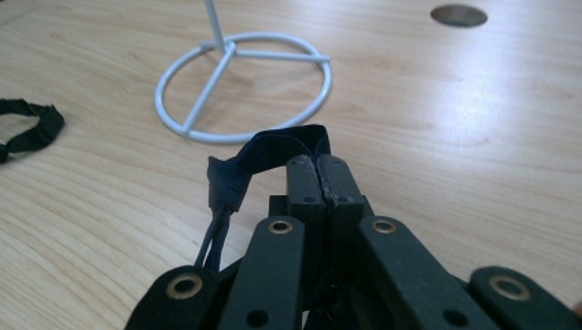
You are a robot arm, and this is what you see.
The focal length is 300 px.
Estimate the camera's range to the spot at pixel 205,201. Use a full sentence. From where the picture was taken, the spot at pixel 205,201 is about 16.7 centimeters away.
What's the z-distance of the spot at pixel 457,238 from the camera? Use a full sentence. In this image, the depth of the spot at pixel 457,238 is roughly 14.2 centimeters.
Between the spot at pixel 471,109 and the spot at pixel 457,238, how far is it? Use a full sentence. distance from the spot at pixel 457,238 to the spot at pixel 471,109 is roughly 10.0 centimeters
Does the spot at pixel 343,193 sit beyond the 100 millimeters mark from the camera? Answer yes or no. No
